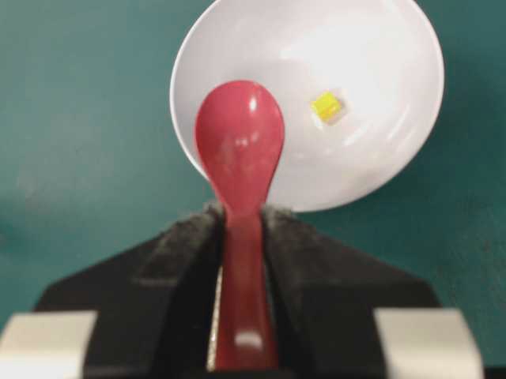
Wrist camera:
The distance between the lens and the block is 13 inches.
